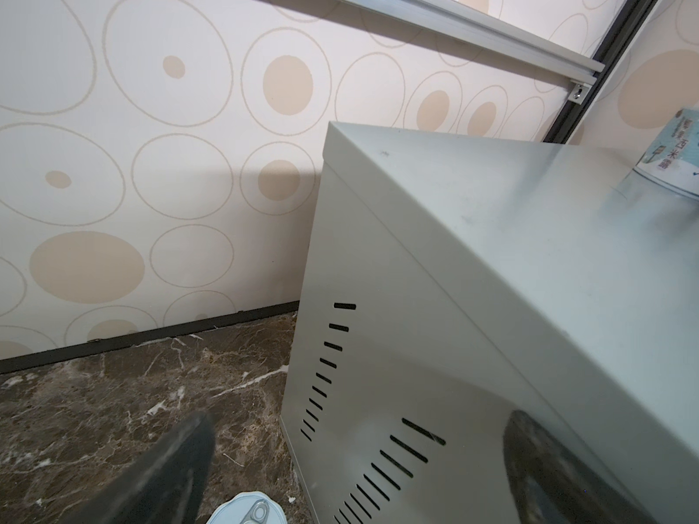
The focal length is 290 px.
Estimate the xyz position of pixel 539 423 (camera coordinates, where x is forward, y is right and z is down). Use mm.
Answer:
(88, 58, 46)

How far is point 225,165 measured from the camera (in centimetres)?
36.4

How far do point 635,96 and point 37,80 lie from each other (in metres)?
0.79

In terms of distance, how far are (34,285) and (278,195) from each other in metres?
0.30

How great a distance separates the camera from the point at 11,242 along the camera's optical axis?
12.48 inches

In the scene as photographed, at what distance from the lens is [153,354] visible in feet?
1.34

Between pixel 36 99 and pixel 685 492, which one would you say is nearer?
pixel 685 492

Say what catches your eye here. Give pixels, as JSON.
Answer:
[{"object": "can lid", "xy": [250, 510]}]

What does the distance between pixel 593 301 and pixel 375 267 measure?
8.7cm

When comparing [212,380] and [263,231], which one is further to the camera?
[263,231]

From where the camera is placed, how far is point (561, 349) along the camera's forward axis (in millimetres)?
79

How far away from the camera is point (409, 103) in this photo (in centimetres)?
41.4

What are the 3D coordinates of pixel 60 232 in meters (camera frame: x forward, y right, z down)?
(0.332, -0.317, -0.030)

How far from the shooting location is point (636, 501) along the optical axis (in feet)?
0.23

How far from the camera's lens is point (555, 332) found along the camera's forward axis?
0.08m

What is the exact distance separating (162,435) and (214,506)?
0.10 m

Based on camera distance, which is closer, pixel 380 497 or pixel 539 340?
pixel 539 340

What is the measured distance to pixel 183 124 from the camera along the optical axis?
31.9 centimetres
